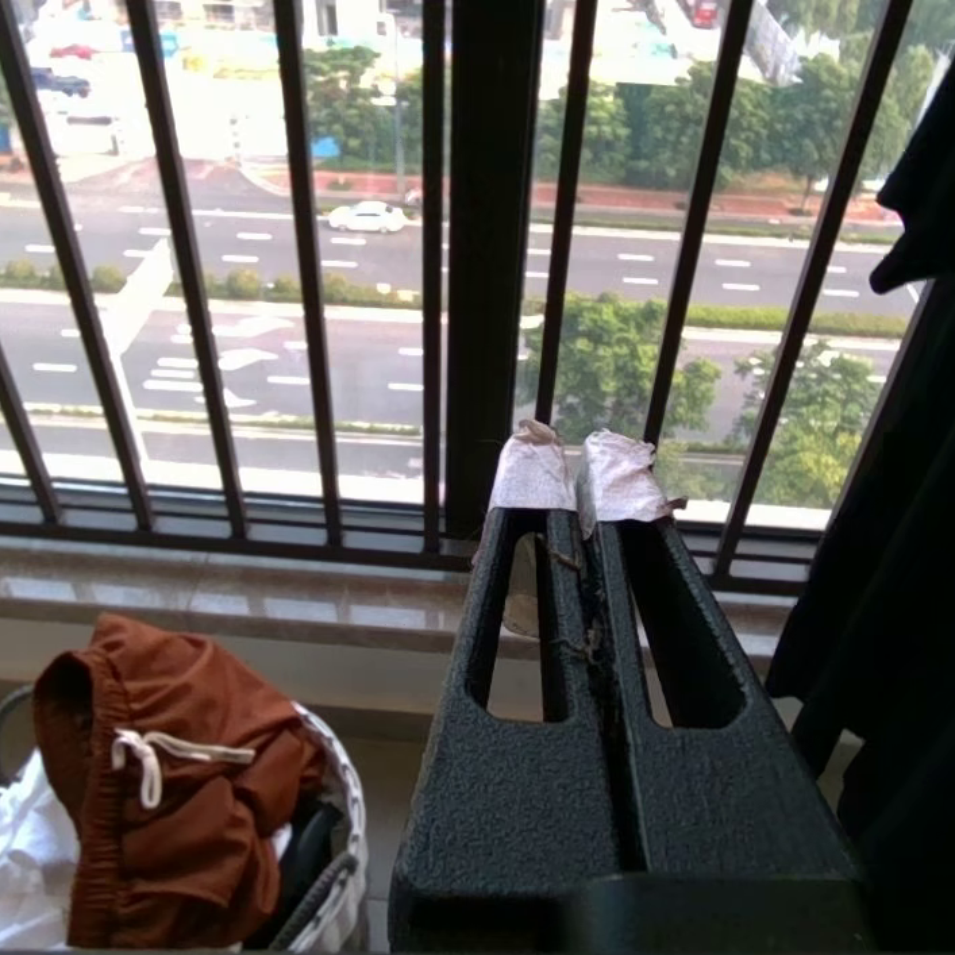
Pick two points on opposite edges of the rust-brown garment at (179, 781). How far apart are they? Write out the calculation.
Physical span ≈ 24.7 cm
Opposite edges: (50, 781), (320, 781)
Apparent span = 320 − 50 = 270 px
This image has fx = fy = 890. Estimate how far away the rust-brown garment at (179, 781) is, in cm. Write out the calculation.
Distance = focal length × physical span / apparent span = 890 × 24.7 / 270 = 81.4 cm
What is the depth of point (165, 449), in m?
1.14
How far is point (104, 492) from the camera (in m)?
1.21
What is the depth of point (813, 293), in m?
0.89
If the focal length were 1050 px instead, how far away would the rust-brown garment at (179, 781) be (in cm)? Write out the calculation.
Distance = focal length × physical span / apparent span = 1050 × 24.7 / 270 = 96.1 cm
